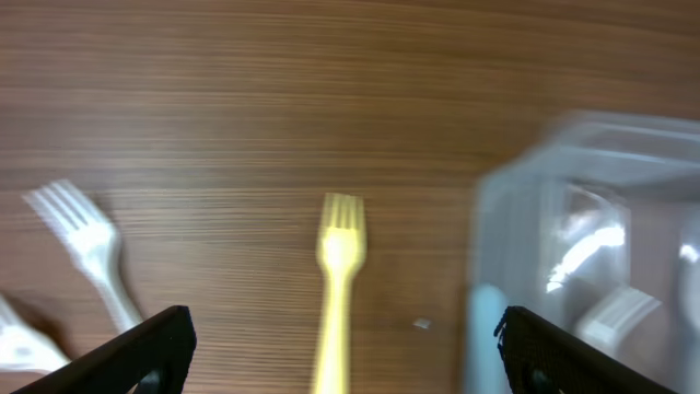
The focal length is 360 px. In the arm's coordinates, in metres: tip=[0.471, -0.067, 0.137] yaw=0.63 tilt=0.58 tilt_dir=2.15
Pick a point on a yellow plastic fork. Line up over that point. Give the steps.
Yellow plastic fork: at (341, 231)
Where the gripper would land: (340, 273)
Offset right in the image ≈ 0.001 m
Offset up in the image ≈ 0.028 m
Image right, in the arm's axes = (cos(yaw), sin(yaw)) = (cos(0.63), sin(0.63)) = (0.808, 0.589)
Image up, in the arm's axes = (-sin(yaw), cos(yaw)) = (-0.589, 0.808)
Move = offset right · image right + offset up · image up = 0.001 · (0.808, 0.589) + 0.028 · (-0.589, 0.808) = (-0.016, 0.023) m
New position = tip + move = (0.471, -0.067) + (-0.016, 0.023) = (0.455, -0.044) m
Length of the move = √((-0.016)² + 0.023²) = 0.028 m
Already lined up (within 0.02 m)? 0.028 ≥ 0.02, so no
